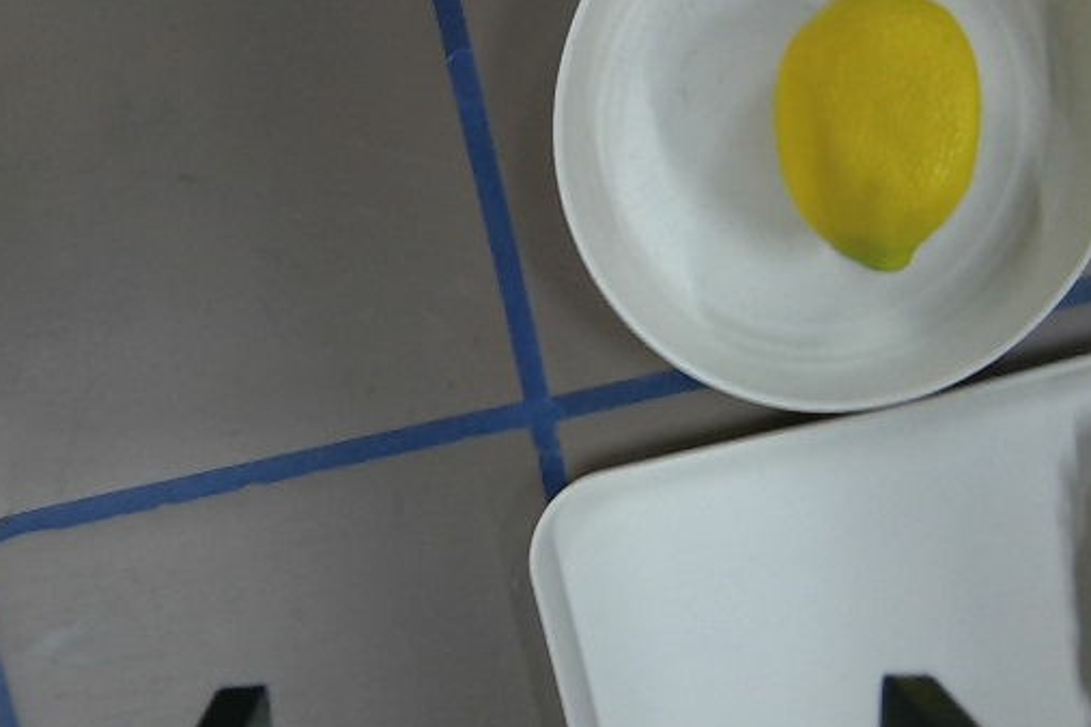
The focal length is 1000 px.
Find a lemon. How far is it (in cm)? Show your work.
Pixel: (881, 72)
Endpoints: (778, 92), (974, 157)
Size in the image = sqrt((974 - 778)**2 + (157 - 92)**2) = 206 px
Real size ~ 6.4 cm
Depth = focal length * real size / size in the image = 1000 * 6.4 / 206 = 31.1 cm
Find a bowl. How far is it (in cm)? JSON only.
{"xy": [693, 239], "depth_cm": 36.8}
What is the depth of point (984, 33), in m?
0.356
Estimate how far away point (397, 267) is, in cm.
37.5
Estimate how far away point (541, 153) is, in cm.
36.8
